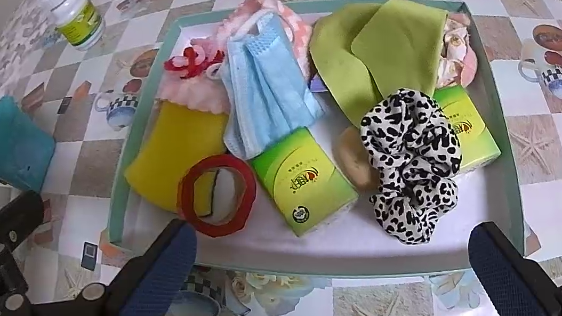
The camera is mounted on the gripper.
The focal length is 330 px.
depth from camera for the leopard-print scrunchie at column 410, row 144
191 mm
Estimate the true distance between the leopard-print scrunchie at column 410, row 144 and the teal-rimmed tray at column 345, row 247.
83 mm
98 mm wide hole, the leopard-print scrunchie at column 410, row 144 pass or not
yes
The teal-rimmed tray at column 345, row 247 is how far from the camera?
210 mm
